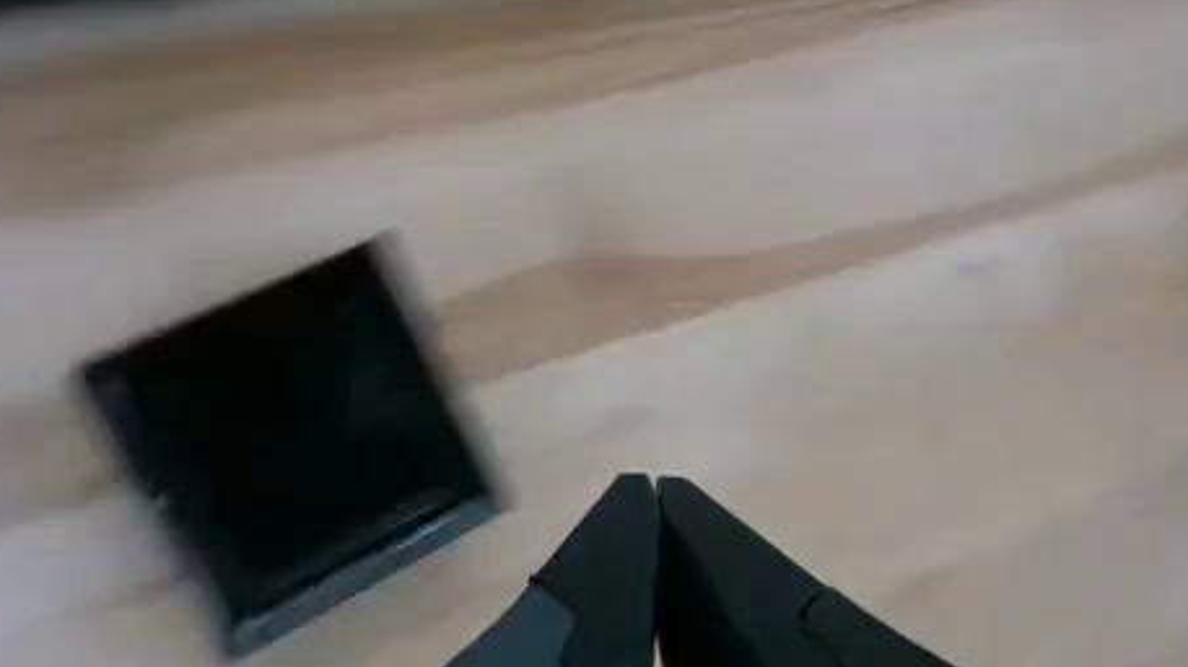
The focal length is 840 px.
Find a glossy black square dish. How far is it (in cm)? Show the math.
Pixel: (281, 421)
Opposite edges: (226, 305), (362, 589)
Apparent span = sqrt((362 - 226)**2 + (589 - 305)**2) = 315 px
Actual span ~ 6.5 cm
Depth = focal length * actual span / apparent span = 840 * 6.5 / 315 = 17.3 cm
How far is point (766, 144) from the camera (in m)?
0.226
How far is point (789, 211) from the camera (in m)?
0.228
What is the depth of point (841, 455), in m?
0.231
